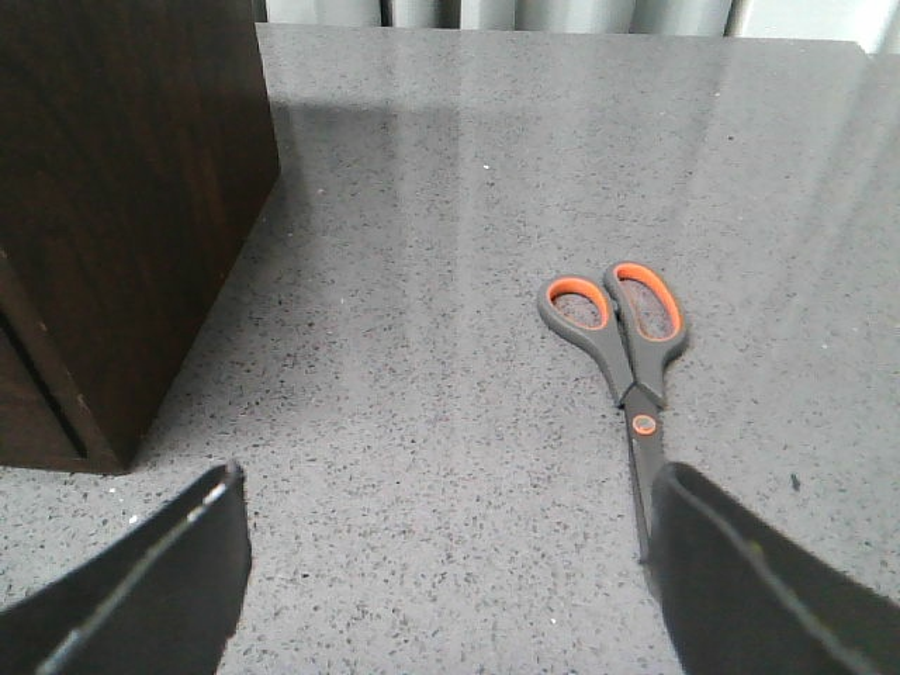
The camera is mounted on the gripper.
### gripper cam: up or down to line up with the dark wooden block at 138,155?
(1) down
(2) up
(2)

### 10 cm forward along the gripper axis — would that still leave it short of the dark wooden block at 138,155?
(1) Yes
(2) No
(1)

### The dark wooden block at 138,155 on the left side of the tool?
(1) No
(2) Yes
(2)

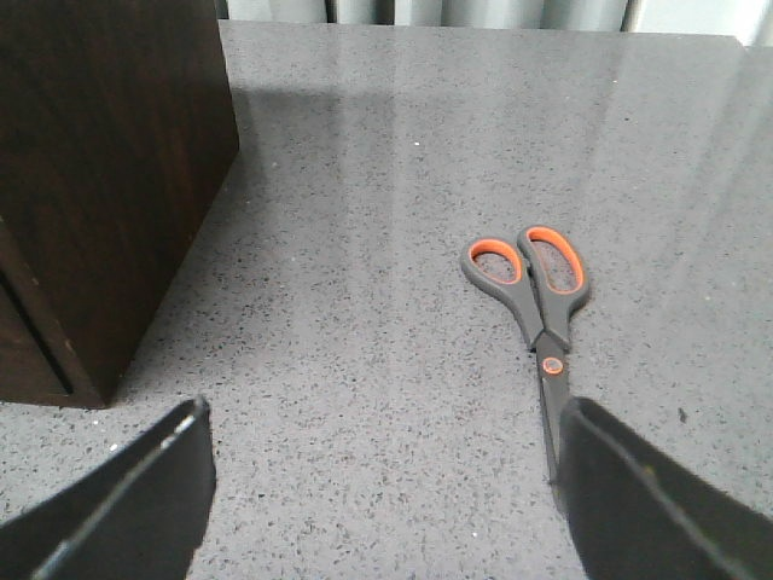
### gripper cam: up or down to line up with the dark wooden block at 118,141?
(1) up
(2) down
(1)

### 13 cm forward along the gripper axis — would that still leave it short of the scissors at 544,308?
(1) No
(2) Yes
(2)

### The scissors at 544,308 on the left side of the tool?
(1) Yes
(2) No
(2)

